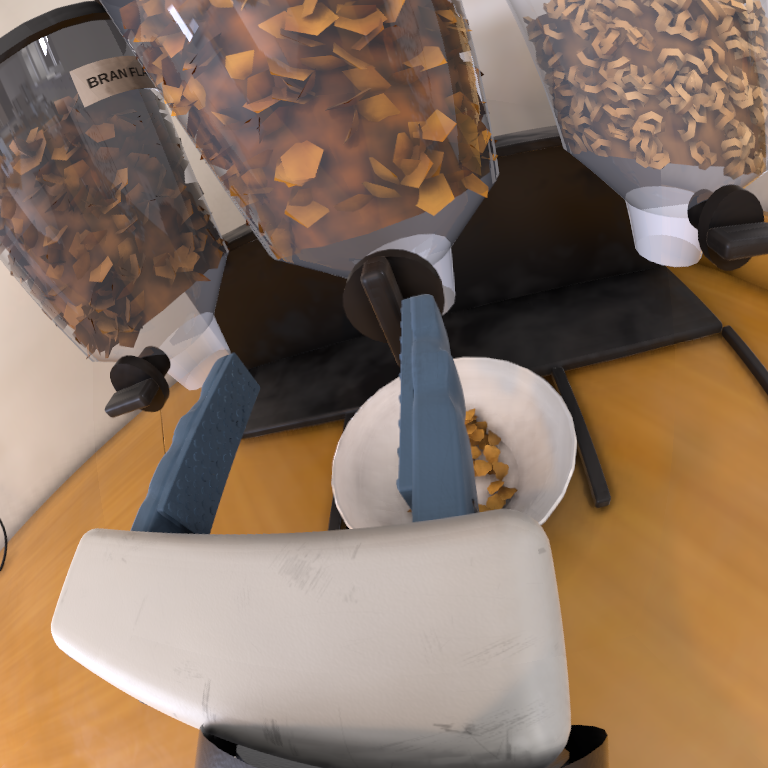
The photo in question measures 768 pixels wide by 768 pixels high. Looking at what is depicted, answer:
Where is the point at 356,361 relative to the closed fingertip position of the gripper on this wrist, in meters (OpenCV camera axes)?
(-0.036, 0.000, 0.230)

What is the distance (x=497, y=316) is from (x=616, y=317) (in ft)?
0.37

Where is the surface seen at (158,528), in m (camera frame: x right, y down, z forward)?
(-0.069, 0.044, 0.092)

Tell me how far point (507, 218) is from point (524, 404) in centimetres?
17.2

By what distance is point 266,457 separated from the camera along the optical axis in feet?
1.08

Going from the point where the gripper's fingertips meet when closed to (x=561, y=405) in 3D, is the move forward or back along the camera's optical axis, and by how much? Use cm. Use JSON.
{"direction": "forward", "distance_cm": 7.0}

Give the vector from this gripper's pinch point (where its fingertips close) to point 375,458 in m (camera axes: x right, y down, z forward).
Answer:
(-0.015, 0.073, 0.117)

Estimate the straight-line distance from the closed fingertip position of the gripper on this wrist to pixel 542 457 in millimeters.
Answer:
127

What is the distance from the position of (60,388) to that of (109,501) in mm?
205

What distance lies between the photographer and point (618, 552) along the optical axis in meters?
0.17

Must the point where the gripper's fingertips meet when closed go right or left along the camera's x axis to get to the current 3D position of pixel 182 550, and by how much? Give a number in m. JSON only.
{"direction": "left", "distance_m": 0.052}

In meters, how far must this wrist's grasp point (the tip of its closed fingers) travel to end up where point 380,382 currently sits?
0.20

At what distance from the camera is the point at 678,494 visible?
0.17 meters

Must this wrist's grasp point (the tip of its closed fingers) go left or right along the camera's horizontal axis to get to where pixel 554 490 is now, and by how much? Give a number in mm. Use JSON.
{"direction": "right", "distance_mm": 78}

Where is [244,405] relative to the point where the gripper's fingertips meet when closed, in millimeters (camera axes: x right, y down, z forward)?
(-67, 31, 12)

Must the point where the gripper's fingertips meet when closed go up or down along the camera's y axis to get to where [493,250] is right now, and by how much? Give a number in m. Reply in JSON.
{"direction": "up", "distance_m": 0.100}

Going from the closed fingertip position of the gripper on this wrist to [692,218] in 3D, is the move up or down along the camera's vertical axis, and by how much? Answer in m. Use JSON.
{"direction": "up", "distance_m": 0.064}

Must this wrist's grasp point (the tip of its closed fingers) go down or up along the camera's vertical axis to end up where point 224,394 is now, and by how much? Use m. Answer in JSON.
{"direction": "down", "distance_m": 0.026}

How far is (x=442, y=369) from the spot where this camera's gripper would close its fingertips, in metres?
0.04

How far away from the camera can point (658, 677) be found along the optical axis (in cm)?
10.8
